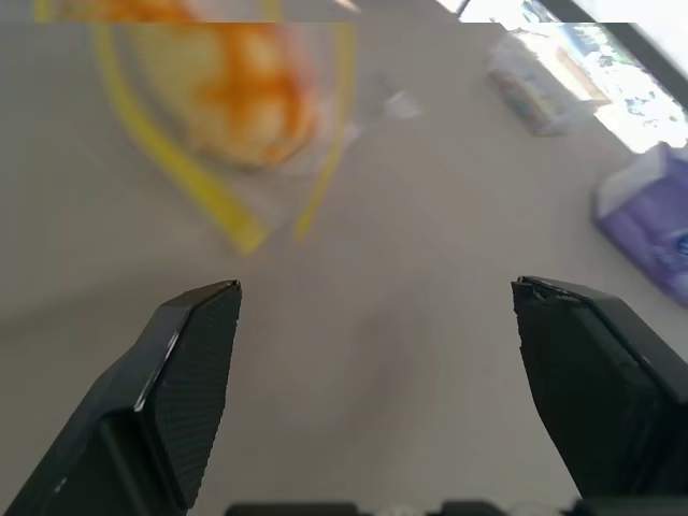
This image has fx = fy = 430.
more distant of the spot at (644, 413) / the spot at (675, 294): spot at (675, 294)
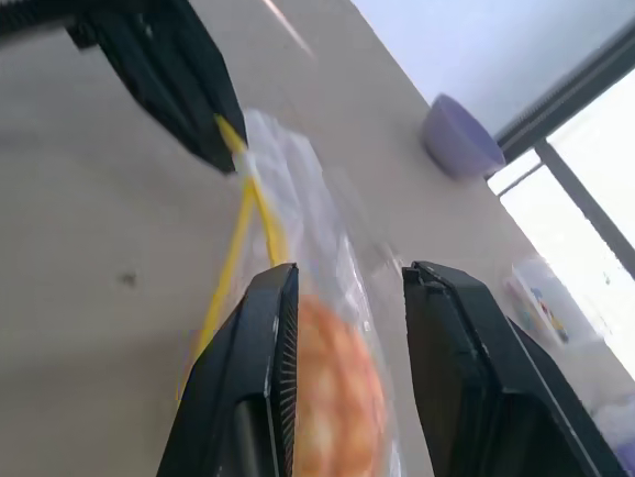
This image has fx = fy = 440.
more distant of the spot at (203, 137) / the spot at (430, 164): spot at (430, 164)
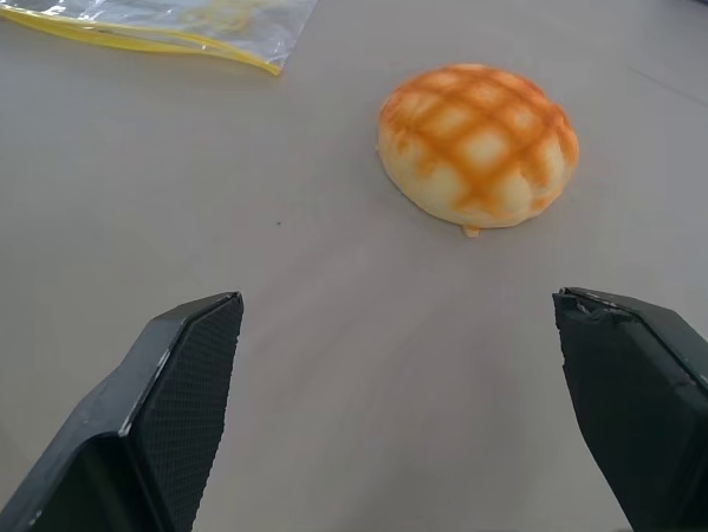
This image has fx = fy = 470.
more distant of the spot at (318, 399) / the spot at (669, 494): spot at (318, 399)
